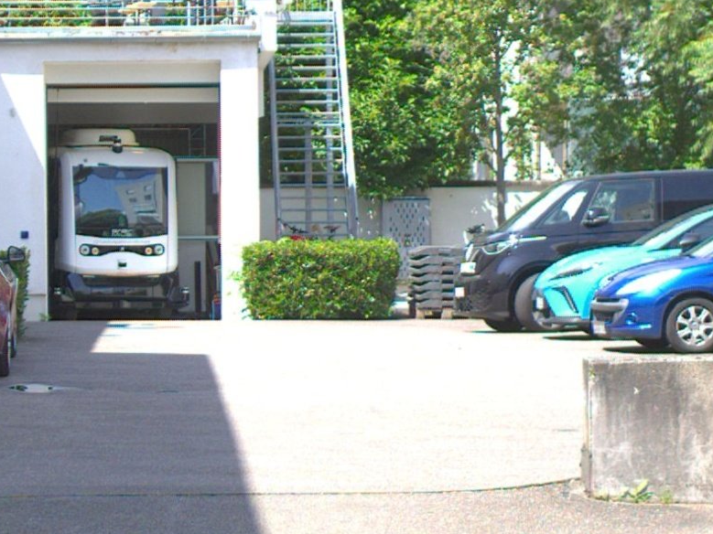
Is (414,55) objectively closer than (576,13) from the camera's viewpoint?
No

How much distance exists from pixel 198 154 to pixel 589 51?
7.49 m

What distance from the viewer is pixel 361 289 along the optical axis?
136ft

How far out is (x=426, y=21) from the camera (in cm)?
5091

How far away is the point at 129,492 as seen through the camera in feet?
49.2

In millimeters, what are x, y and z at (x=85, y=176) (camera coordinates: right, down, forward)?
(-3875, -1302, 44826)

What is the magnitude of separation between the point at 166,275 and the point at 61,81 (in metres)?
3.38

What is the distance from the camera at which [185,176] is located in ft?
152

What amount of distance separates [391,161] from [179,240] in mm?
9896

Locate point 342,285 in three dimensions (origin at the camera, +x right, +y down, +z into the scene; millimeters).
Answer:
(-184, 245, 41391)

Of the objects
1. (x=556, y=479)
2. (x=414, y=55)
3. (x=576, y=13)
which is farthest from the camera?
(x=414, y=55)

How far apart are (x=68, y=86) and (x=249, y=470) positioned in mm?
26975

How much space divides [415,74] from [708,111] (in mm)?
5559

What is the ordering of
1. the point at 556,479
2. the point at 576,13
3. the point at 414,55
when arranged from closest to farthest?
1. the point at 556,479
2. the point at 576,13
3. the point at 414,55

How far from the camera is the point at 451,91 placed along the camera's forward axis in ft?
179

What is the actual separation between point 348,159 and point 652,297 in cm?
1749

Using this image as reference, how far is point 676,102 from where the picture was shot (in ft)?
166

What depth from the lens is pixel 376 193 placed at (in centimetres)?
5475

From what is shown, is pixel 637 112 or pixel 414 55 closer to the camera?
pixel 637 112

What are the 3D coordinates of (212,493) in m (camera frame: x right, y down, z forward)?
(-0.69, 1.07, 14.97)

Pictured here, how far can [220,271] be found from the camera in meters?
47.9

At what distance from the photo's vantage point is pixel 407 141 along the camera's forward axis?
53.9 m
